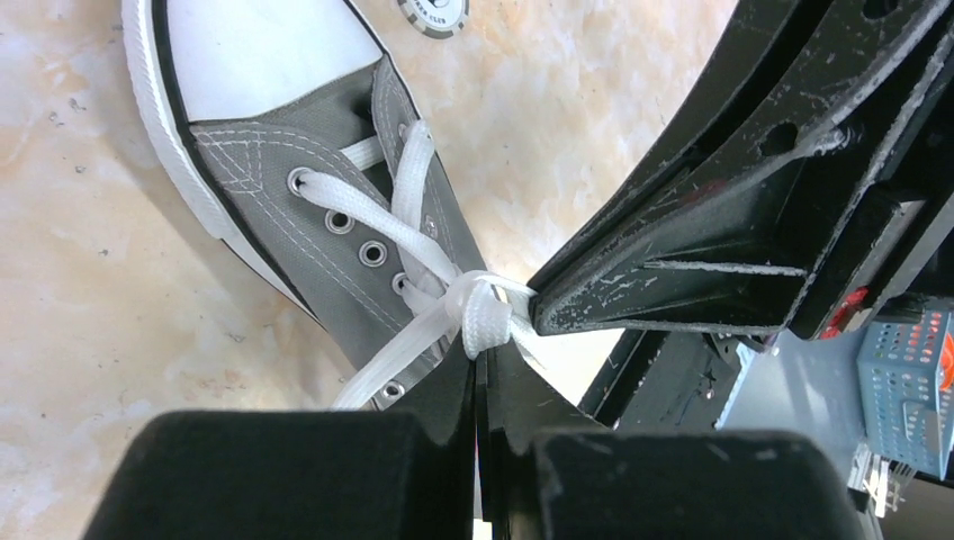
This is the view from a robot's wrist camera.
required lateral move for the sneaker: left
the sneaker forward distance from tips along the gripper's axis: 4.1 cm
